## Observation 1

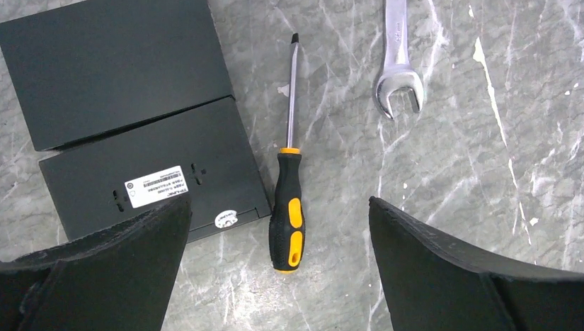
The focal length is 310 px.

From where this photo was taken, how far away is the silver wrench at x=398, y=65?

The depth is 10.4 inches.

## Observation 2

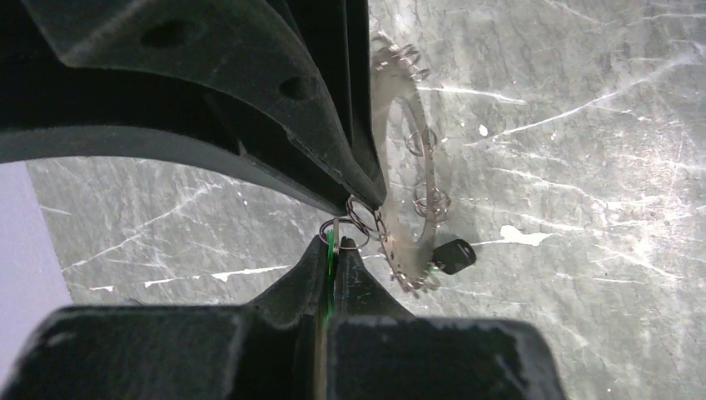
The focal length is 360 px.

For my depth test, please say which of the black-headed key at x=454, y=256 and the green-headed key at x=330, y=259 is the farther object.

The more distant is the black-headed key.

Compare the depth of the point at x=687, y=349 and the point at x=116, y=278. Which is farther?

The point at x=116, y=278 is deeper.

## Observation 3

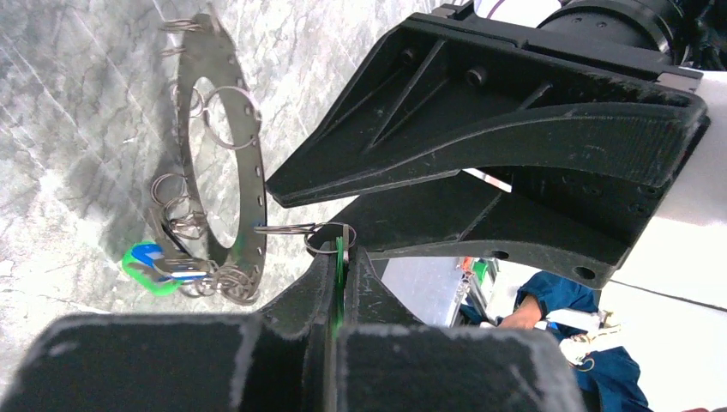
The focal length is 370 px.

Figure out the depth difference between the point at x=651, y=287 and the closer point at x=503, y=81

The point at x=651, y=287 is 88.4 inches farther back.

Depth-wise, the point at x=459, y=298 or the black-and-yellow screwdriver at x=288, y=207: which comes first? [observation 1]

It's the point at x=459, y=298.

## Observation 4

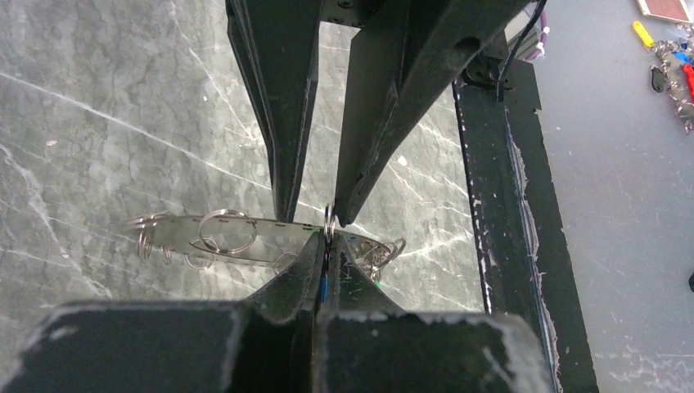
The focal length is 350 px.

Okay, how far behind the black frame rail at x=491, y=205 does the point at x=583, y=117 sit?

Something like 3.7 inches.

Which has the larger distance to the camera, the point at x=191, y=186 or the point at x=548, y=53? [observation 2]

The point at x=191, y=186 is further away.

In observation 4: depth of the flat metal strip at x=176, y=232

I'd estimate 9.8 inches.

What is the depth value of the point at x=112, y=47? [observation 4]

Estimated at 10.7 inches.

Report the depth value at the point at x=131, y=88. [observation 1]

The point at x=131, y=88 sits about 9.3 inches away.

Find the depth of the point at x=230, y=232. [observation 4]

Around 10.0 inches.

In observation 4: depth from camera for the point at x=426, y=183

I'd estimate 13.4 inches.

